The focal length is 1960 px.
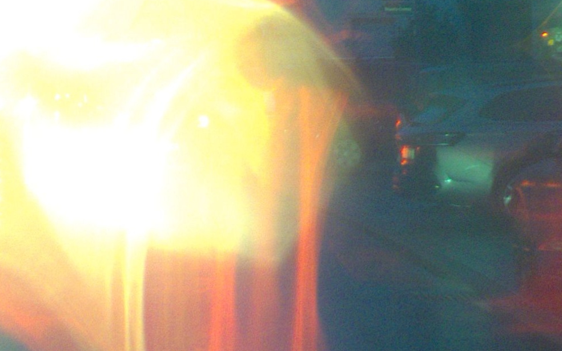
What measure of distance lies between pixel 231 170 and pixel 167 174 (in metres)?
1.05

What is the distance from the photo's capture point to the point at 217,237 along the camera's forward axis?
32.0m

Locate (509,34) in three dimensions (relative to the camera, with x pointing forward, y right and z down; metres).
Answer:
(51.02, 5.98, -3.67)

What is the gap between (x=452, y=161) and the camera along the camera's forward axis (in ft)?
62.2

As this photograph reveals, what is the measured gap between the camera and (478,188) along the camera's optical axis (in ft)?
62.2

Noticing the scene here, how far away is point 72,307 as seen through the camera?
13.1 m

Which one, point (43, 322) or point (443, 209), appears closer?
point (43, 322)

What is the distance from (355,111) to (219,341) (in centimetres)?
1974

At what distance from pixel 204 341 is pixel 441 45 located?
37615 millimetres

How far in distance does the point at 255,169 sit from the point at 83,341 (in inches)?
807

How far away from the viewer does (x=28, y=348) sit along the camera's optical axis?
37.6ft

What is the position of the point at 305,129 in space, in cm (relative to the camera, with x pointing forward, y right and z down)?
(3095, 38, -71)

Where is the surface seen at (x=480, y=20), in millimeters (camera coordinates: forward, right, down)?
(50604, 5174, -3994)

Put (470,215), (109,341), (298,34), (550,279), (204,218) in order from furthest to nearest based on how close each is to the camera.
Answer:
(298,34) → (204,218) → (470,215) → (550,279) → (109,341)

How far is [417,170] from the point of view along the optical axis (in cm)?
1922

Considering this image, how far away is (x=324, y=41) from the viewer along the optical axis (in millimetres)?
50500

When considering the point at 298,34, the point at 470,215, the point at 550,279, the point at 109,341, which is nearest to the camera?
the point at 109,341

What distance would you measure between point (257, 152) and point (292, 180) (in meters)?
0.78

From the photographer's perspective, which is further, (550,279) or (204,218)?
(204,218)

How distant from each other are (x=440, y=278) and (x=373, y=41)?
3198 cm

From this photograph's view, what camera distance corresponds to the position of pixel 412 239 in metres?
18.8

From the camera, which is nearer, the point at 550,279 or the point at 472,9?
the point at 550,279

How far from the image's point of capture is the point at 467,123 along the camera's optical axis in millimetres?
19034
